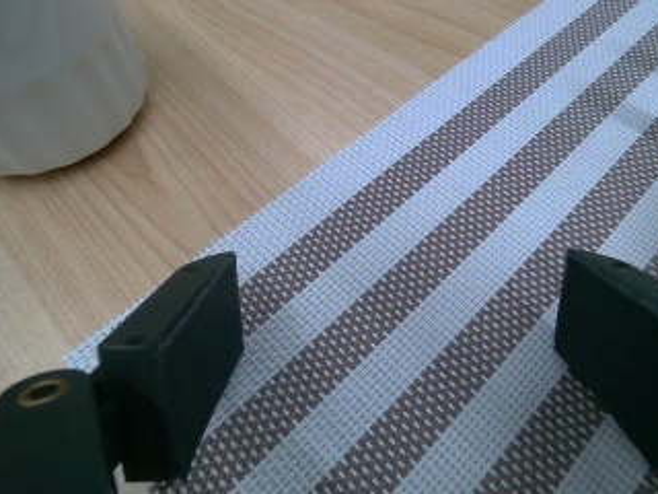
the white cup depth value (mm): 108
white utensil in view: no
